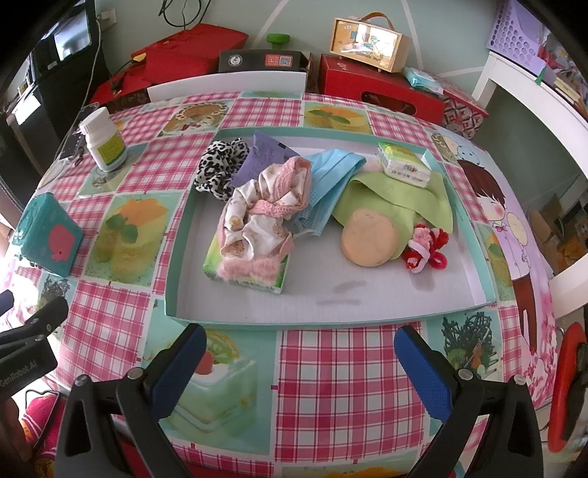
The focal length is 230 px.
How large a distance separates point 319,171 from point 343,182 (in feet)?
0.07

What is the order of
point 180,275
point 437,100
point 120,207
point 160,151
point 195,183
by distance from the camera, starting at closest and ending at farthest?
point 180,275 → point 195,183 → point 120,207 → point 160,151 → point 437,100

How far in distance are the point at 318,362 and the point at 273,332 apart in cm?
4.2

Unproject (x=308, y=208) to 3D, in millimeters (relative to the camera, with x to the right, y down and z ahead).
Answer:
(8, -42, 185)

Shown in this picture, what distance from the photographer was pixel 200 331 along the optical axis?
0.10 m

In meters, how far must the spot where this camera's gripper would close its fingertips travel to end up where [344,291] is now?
0.07

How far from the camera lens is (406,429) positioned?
0.428ft

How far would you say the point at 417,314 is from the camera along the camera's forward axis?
0.18 meters

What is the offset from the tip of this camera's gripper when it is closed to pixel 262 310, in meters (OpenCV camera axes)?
(-0.029, 0.004, 0.045)

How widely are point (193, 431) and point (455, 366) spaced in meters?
0.23

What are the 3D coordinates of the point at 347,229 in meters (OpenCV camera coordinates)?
(0.042, -0.025, 0.188)

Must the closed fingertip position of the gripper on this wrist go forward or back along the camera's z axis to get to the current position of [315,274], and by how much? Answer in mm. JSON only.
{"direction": "forward", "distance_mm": 62}

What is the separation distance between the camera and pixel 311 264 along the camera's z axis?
0.20 meters

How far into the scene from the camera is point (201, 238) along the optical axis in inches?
7.81

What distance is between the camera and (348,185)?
197mm

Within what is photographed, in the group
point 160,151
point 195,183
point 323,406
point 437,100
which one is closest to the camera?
point 323,406

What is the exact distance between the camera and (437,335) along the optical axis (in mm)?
172

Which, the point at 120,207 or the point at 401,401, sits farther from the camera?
the point at 120,207

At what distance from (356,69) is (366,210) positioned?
0.50 m

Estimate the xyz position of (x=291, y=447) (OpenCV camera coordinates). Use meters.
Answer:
(-0.005, 0.138, 0.123)

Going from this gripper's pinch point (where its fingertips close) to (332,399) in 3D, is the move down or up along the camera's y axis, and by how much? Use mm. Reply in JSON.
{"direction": "down", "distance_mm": 69}

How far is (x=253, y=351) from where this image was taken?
160 millimetres

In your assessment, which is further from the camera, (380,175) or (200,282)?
(380,175)

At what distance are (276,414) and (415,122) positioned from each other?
0.53 meters

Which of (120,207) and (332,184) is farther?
(120,207)

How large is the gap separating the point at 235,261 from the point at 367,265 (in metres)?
0.11

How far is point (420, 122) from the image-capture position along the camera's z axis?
371 millimetres
